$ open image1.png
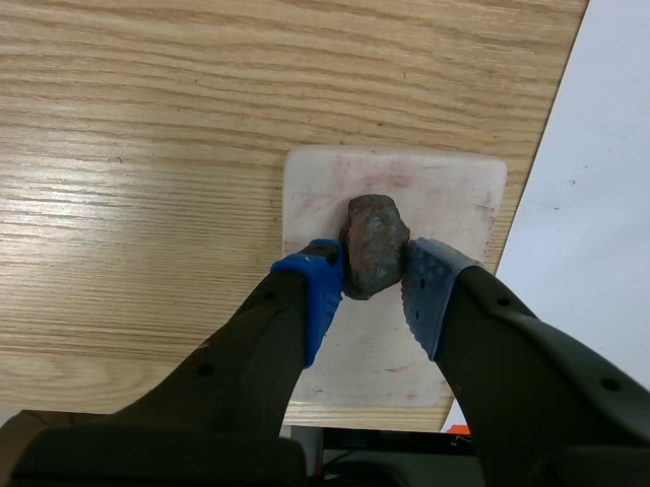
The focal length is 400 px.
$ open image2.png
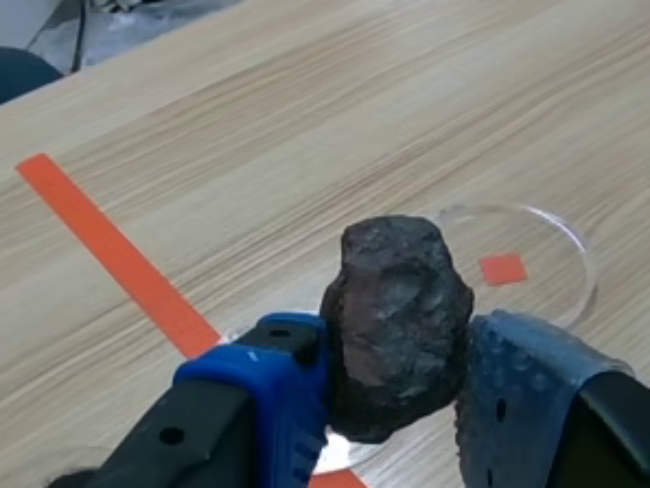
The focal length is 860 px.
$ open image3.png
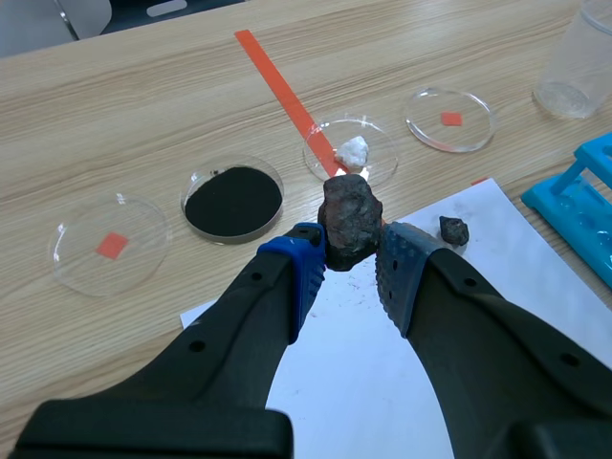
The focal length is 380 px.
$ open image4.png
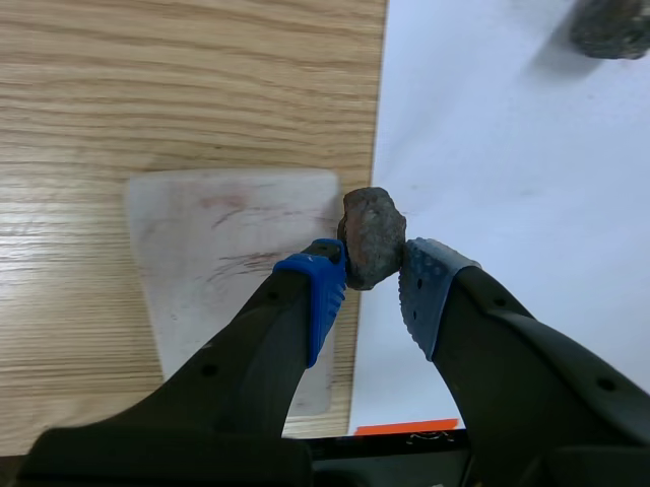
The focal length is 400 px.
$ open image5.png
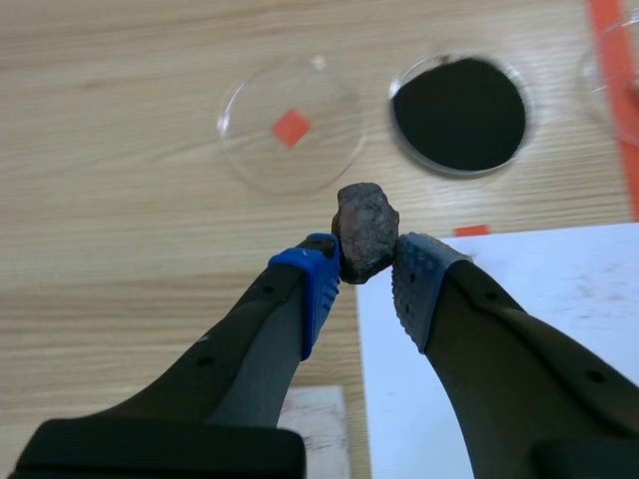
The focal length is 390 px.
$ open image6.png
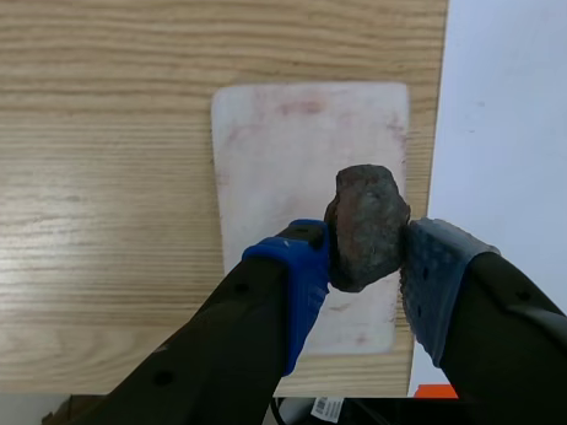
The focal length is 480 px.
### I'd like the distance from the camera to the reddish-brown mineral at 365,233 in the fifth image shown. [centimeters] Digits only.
12.8

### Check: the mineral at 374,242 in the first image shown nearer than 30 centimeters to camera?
yes

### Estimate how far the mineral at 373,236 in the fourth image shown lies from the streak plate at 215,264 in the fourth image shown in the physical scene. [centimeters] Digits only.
5.0

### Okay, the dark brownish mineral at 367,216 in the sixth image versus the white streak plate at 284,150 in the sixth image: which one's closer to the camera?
dark brownish mineral

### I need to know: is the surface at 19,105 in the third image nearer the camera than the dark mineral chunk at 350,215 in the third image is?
no

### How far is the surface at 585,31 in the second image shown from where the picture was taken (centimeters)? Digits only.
57.9

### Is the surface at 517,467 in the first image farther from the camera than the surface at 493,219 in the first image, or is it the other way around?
surface at 493,219 in the first image

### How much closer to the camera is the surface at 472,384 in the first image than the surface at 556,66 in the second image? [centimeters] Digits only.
44.9

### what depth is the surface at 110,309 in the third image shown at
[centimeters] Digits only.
27.1

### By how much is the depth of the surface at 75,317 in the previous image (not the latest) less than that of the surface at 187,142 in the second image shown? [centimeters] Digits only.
27.0

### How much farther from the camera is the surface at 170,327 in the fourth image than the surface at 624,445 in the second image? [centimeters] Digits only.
3.2

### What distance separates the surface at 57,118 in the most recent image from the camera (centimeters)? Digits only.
16.6

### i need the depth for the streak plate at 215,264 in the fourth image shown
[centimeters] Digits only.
12.1

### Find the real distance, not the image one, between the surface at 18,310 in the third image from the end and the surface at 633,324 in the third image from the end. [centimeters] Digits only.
24.2

